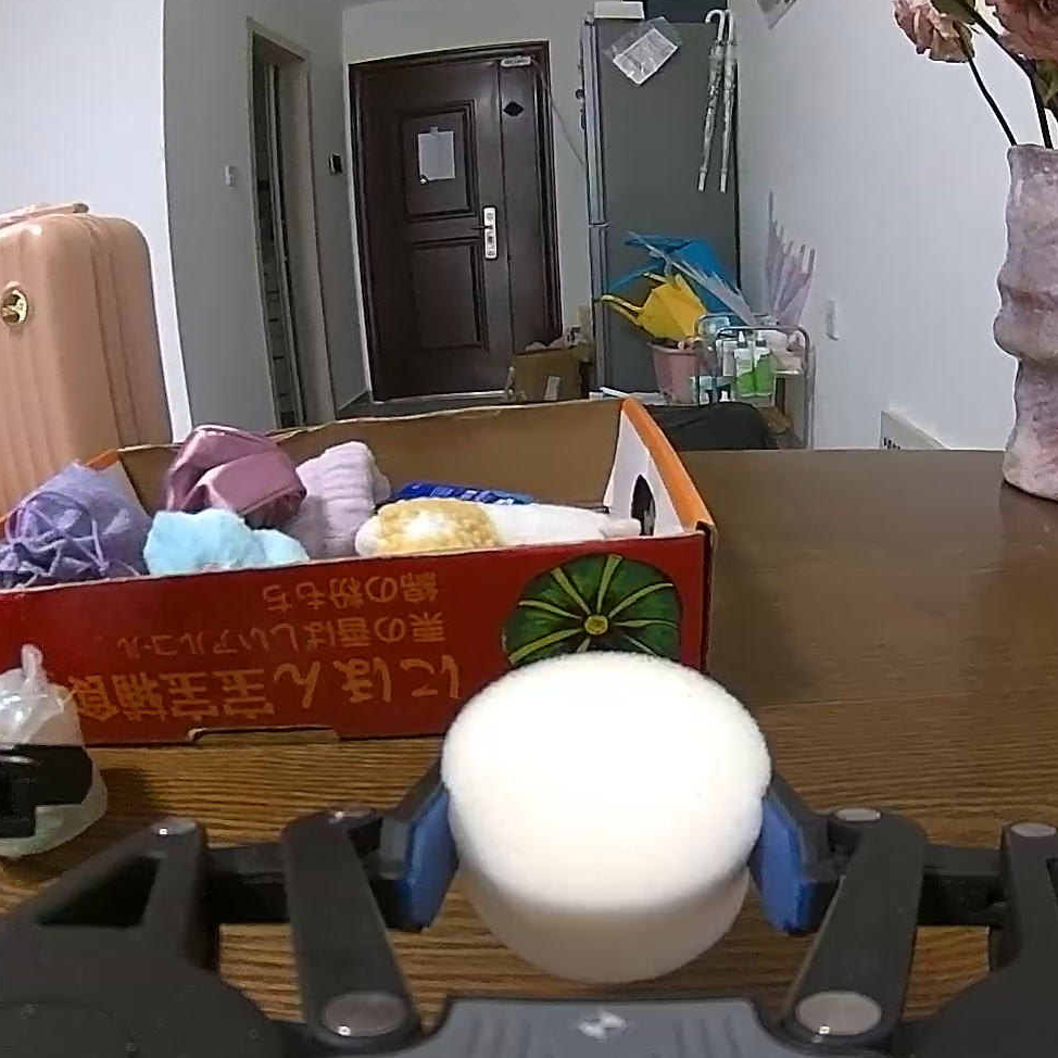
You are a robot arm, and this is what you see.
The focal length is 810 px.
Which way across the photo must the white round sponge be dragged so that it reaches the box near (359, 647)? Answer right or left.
left

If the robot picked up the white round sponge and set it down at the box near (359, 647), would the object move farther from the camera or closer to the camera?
farther

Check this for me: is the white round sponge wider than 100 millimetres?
no

